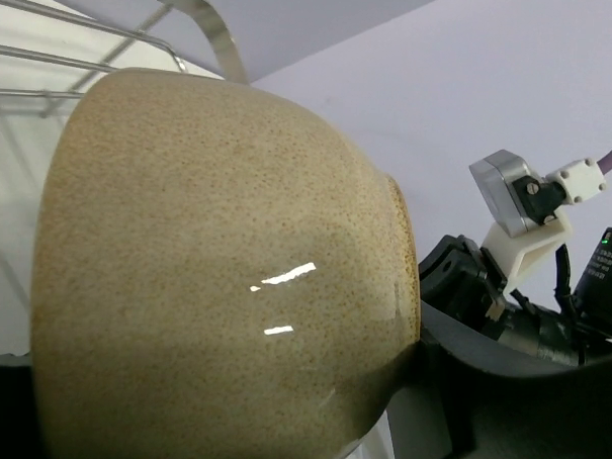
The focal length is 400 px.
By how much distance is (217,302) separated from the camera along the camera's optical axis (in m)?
0.06

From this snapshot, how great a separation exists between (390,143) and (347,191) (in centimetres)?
44.1

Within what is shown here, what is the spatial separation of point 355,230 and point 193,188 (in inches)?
1.21

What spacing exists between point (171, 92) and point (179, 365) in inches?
1.97

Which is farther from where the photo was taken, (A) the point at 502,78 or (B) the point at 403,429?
(A) the point at 502,78

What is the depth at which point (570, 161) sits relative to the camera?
0.44m

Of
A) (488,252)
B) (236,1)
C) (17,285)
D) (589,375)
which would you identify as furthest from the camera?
(236,1)

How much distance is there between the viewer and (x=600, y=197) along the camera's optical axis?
434 mm

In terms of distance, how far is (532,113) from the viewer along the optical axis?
443mm

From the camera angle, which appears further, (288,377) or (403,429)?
(403,429)

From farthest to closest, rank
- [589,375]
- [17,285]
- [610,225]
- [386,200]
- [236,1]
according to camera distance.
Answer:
[610,225]
[236,1]
[17,285]
[386,200]
[589,375]

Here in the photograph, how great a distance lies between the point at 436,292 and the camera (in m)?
0.22

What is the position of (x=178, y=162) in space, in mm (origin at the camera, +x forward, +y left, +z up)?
(67, 21, 11)

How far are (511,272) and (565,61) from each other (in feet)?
1.14

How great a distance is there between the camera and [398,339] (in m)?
0.08

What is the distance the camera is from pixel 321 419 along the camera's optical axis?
0.240 ft

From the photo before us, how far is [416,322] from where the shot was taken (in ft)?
0.28

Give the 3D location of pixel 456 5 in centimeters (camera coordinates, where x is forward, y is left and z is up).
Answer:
(45.0, -17.3, 25.8)

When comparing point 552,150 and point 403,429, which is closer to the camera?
point 403,429

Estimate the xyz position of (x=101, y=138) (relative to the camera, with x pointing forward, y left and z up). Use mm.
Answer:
(66, 34, 15)

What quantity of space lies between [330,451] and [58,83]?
25.9cm

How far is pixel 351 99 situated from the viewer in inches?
19.82

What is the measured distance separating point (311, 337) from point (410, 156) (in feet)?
1.49
